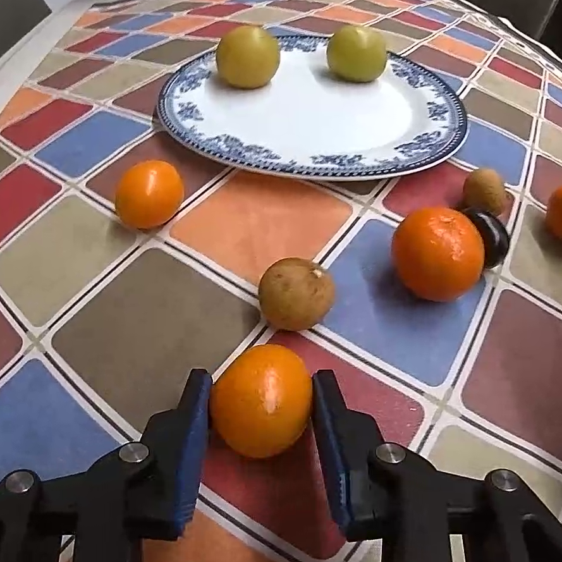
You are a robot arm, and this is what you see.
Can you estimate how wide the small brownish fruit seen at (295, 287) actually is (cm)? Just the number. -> 2.8
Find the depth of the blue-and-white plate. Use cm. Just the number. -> 23.3
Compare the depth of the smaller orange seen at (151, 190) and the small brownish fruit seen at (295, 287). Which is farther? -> smaller orange
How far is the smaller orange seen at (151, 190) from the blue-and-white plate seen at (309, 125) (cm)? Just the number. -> 11.8
